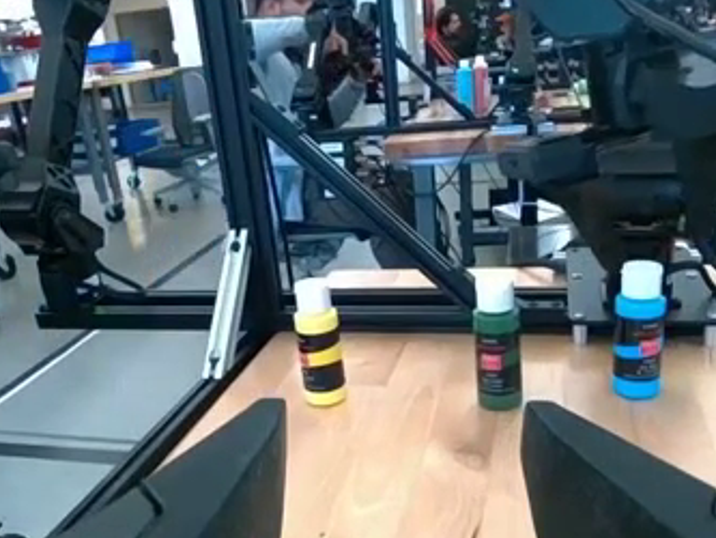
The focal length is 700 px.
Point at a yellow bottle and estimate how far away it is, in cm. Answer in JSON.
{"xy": [314, 317], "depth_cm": 53.6}
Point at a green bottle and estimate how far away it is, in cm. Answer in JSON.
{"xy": [495, 304], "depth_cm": 50.0}
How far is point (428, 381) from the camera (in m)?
0.580
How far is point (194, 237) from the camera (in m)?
4.265
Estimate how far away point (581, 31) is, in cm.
35.7
